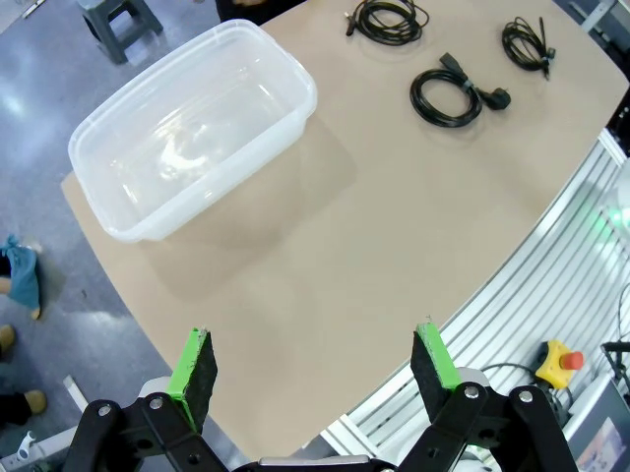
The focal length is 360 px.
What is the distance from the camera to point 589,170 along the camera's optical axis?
2.298ft

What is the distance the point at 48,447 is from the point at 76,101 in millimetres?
1684

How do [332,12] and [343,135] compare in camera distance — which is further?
[332,12]

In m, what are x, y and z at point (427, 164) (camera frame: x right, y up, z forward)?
(0.180, 0.123, 0.537)

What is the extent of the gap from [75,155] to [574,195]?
994 millimetres

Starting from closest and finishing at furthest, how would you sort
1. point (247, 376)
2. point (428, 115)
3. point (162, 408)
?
point (162, 408) < point (247, 376) < point (428, 115)

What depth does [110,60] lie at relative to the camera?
158.2 centimetres

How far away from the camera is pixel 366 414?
607mm

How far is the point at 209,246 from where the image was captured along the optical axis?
51.0 centimetres

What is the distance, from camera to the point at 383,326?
1.610ft

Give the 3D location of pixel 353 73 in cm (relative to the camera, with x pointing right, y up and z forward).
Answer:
(6.9, 29.2, 56.8)

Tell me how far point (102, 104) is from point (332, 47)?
0.401 metres

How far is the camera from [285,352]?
1.585 ft

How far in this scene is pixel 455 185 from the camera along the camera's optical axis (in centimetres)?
53.1

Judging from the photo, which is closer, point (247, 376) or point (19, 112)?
point (247, 376)

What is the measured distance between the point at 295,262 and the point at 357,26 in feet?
1.489

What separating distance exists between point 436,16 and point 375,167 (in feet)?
1.289

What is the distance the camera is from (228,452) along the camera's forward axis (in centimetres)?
124.7

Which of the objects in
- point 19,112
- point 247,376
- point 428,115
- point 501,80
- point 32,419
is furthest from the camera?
point 19,112

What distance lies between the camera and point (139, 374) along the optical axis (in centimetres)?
130.4

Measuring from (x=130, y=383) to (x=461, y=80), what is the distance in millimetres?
1555

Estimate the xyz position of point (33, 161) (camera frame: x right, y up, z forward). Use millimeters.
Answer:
(-1514, 436, 1473)

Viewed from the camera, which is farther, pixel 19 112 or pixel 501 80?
pixel 19 112
